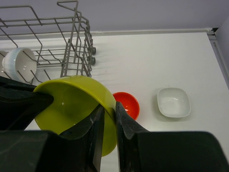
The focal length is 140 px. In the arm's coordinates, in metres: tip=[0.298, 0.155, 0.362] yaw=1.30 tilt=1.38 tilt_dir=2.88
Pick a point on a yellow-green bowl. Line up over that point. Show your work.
Yellow-green bowl: pixel (71, 104)
Where the gripper would land: (110, 105)
Offset right in the image ≈ -0.064 m
Offset up in the image ≈ 0.025 m
Image right, in the arm's axes = (cos(yaw), sin(yaw)) = (cos(1.30), sin(1.30)) = (0.267, 0.964)
Image up, in the arm's axes = (-sin(yaw), cos(yaw)) = (-0.964, 0.267)
Move = offset right × image right + offset up × image up = -0.064 × (0.267, 0.964) + 0.025 × (-0.964, 0.267) = (-0.041, -0.055) m
Goal = tip + move = (0.298, 0.155) + (-0.041, -0.055) = (0.257, 0.100) m
Distance to move = √((-0.041)² + (-0.055)²) = 0.069 m
Lined up to begin with (within 0.02 m)? 0.069 ≥ 0.02, so no
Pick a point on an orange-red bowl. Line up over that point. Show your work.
Orange-red bowl: pixel (128, 104)
Where the gripper would land: (110, 105)
Offset right in the image ≈ 0.024 m
Offset up in the image ≈ 0.124 m
Image right, in the arm's axes = (cos(yaw), sin(yaw)) = (cos(1.30), sin(1.30)) = (0.267, 0.964)
Image up, in the arm's axes = (-sin(yaw), cos(yaw)) = (-0.964, 0.267)
Move = offset right × image right + offset up × image up = 0.024 × (0.267, 0.964) + 0.124 × (-0.964, 0.267) = (-0.113, 0.056) m
Goal = tip + move = (0.298, 0.155) + (-0.113, 0.056) = (0.185, 0.211) m
Distance to move = √((-0.113)² + 0.056²) = 0.126 m
Lined up to begin with (within 0.02 m)? 0.126 ≥ 0.02, so no
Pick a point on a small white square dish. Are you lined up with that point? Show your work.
Small white square dish: pixel (173, 102)
Where the gripper would land: (110, 105)
Offset right in the image ≈ 0.180 m
Offset up in the image ≈ 0.132 m
Image right, in the arm's axes = (cos(yaw), sin(yaw)) = (cos(1.30), sin(1.30)) = (0.267, 0.964)
Image up, in the arm's axes = (-sin(yaw), cos(yaw)) = (-0.964, 0.267)
Move = offset right × image right + offset up × image up = 0.180 × (0.267, 0.964) + 0.132 × (-0.964, 0.267) = (-0.079, 0.209) m
Goal = tip + move = (0.298, 0.155) + (-0.079, 0.209) = (0.219, 0.364) m
Distance to move = √((-0.079)² + 0.209²) = 0.223 m
Lined up (within 0.02 m)? 0.223 ≥ 0.02, so no
